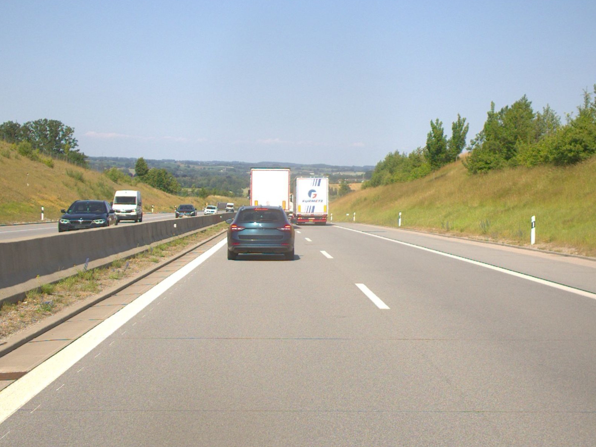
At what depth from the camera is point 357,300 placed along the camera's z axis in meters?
20.1

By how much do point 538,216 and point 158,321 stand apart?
46.7 metres

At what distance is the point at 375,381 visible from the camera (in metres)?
11.2

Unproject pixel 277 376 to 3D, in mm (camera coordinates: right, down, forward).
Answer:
(-183, 1337, 11399)

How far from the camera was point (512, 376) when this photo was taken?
37.7ft

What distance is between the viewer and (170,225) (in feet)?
141

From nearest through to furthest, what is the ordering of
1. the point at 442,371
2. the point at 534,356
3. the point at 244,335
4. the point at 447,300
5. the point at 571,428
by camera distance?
the point at 571,428 < the point at 442,371 < the point at 534,356 < the point at 244,335 < the point at 447,300

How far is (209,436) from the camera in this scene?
8544 millimetres

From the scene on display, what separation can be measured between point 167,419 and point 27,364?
3.56 meters

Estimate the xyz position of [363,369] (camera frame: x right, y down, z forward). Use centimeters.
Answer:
(61, 134, 1205)

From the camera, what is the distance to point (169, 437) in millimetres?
8365

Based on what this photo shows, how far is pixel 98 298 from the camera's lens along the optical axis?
20191 millimetres

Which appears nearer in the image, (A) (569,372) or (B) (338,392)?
(B) (338,392)

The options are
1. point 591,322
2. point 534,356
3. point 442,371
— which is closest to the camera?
point 442,371

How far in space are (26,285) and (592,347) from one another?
328 inches

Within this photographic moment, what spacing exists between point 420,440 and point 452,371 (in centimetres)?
357

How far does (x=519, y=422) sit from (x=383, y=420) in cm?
95

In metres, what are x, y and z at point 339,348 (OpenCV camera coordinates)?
(0.44, 1.31, 13.74)

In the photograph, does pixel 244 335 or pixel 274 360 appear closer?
pixel 274 360

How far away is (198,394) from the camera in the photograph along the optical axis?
10285 millimetres

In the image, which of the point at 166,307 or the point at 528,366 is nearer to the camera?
the point at 528,366

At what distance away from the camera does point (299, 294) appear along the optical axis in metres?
21.5

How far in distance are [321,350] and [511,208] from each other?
2425 inches
